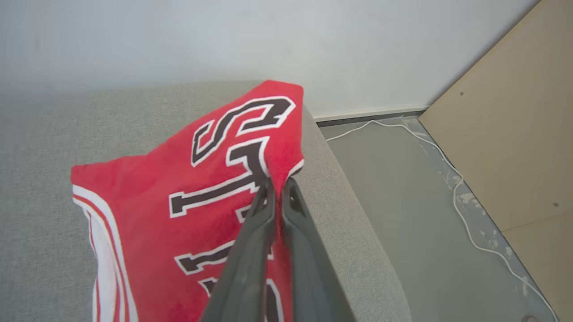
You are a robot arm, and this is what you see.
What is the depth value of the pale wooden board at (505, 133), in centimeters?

approx. 67.4 cm

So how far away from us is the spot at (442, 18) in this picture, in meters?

approx. 0.549 m

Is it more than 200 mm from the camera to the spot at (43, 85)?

yes

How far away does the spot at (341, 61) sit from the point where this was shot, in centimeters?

approx. 58.4 cm

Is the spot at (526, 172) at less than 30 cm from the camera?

no

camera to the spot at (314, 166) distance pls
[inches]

approx. 13.6 in

